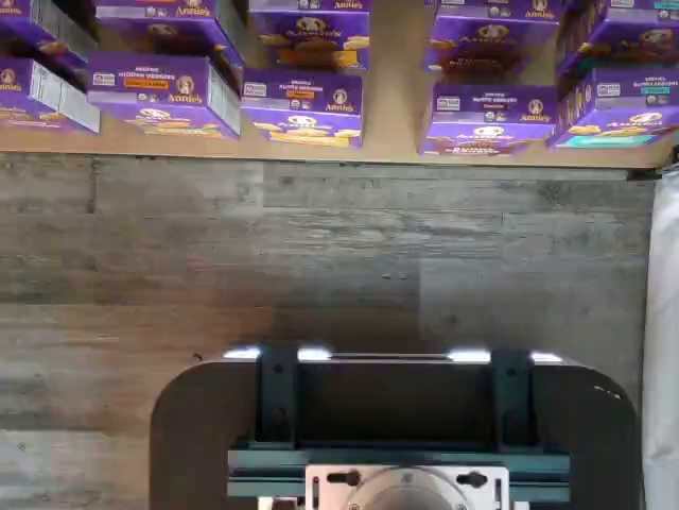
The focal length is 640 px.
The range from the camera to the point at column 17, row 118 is 0.865 m.
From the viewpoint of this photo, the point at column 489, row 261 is 0.991 m away.
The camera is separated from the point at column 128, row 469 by 1.010 m.
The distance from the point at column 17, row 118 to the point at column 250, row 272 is 0.383 m.
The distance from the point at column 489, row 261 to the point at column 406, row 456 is 0.464 m.
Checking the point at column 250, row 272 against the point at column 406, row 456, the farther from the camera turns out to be the point at column 250, row 272.
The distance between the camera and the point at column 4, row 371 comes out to 1.016 m.
